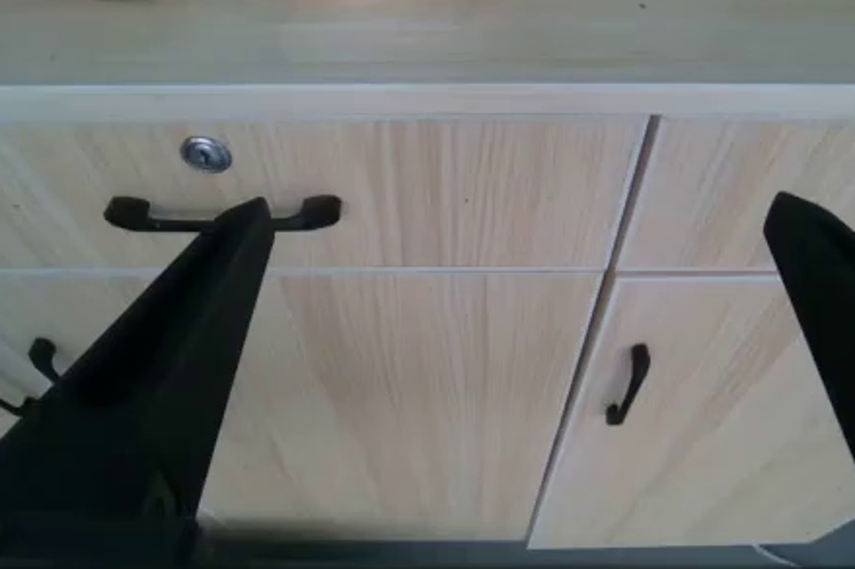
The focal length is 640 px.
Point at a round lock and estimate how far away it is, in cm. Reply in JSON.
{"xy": [205, 154], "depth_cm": 33.2}
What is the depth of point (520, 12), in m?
0.337
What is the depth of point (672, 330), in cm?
54.3
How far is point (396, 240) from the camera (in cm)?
40.8
